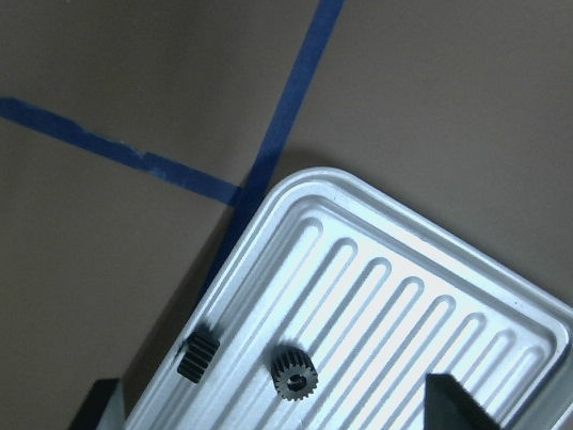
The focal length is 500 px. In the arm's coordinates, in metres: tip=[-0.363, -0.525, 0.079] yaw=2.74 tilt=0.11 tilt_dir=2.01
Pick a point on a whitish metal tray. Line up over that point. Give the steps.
Whitish metal tray: pixel (339, 273)
Where the gripper would land: (244, 297)
Gap right in the image ≈ 0.047 m
Gap up in the image ≈ 0.010 m
Image right, in the arm's axes = (cos(yaw), sin(yaw)) = (cos(2.74), sin(2.74)) = (-0.920, 0.391)
Image up, in the arm's axes = (-sin(yaw), cos(yaw)) = (-0.391, -0.920)
Move = gap right · image right + gap up · image up = 0.047 · (-0.920, 0.391) + 0.010 · (-0.391, -0.920) = (-0.047, 0.009) m
Goal = tip + move = (-0.363, -0.525) + (-0.047, 0.009) = (-0.410, -0.516) m
Distance to move = √((-0.047)² + 0.009²) = 0.048 m
Already lined up (within 0.02 m)? 0.048 ≥ 0.02, so no
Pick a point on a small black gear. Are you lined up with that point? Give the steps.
Small black gear: pixel (293, 373)
Where the gripper would land: (244, 297)
Gap right in the image ≈ 0.022 m
Gap up in the image ≈ -0.035 m
Image right, in the arm's axes = (cos(yaw), sin(yaw)) = (cos(2.74), sin(2.74)) = (-0.920, 0.391)
Image up, in the arm's axes = (-sin(yaw), cos(yaw)) = (-0.391, -0.920)
Move = gap right · image right + gap up · image up = 0.022 · (-0.920, 0.391) + (-0.035) · (-0.391, -0.920) = (-0.007, 0.041) m
Goal = tip + move = (-0.363, -0.525) + (-0.007, 0.041) = (-0.370, -0.484) m
Distance to move = √((-0.007)² + 0.041²) = 0.042 m
Lined up (within 0.02 m)? 0.042 ≥ 0.02, so no
